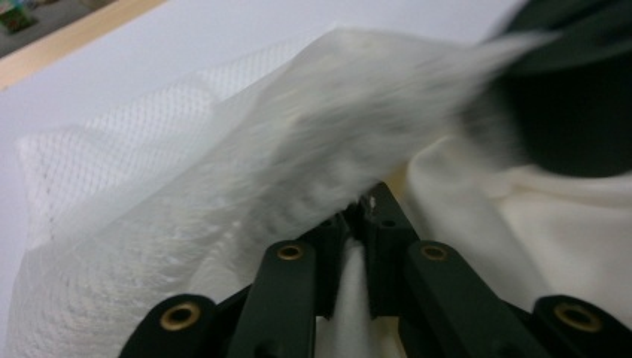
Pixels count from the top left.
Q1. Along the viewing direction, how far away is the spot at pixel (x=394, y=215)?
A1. 8.4 cm

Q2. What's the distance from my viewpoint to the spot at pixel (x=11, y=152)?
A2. 23.8 cm

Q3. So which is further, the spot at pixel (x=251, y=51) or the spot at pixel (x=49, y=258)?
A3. The spot at pixel (x=251, y=51)

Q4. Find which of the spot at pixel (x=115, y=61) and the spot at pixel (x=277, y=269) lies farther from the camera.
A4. The spot at pixel (x=115, y=61)

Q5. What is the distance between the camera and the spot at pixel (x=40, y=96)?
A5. 26.9 cm

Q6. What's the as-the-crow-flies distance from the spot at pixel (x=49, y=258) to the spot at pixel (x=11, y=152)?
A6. 10.8 cm

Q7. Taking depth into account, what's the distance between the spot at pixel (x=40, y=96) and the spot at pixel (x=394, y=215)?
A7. 32.1 cm

